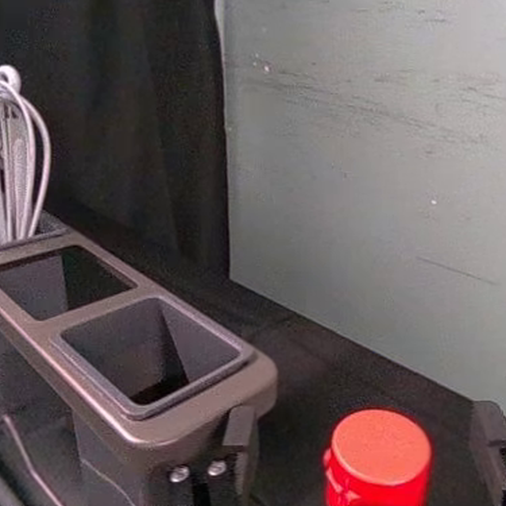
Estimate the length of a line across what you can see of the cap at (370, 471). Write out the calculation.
True size ≈ 3.1 cm
Opposite edges: (323, 467), (429, 476)
Size in pixels = √((429 - 323)² + (476 - 467)²) = 106 px
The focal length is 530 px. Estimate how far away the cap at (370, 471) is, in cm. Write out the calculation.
Depth = focal length × true size / size in pixels = 530 × 3.1 / 106 = 15.5 cm
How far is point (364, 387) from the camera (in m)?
0.445
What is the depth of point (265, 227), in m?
0.977
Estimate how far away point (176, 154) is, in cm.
93.8
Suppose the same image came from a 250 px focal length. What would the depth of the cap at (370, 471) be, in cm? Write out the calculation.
Depth = focal length × true size / size in pixels = 250 × 3.1 / 106 = 7.3 cm
